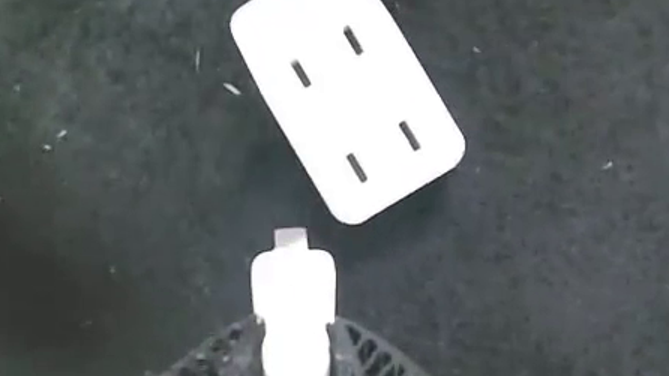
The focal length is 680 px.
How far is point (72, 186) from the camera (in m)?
0.154
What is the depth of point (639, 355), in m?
0.159
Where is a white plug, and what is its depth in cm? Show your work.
Pixel: (294, 295)
Edge pixels: (263, 358), (329, 358)
Apparent size = 329 − 263 = 66 px
Physical size ≈ 1.2 cm
Distance from the camera = focal length × physical size ÷ apparent size = 680 × 1.2 ÷ 66 = 12.4 cm
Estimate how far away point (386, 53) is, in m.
0.135
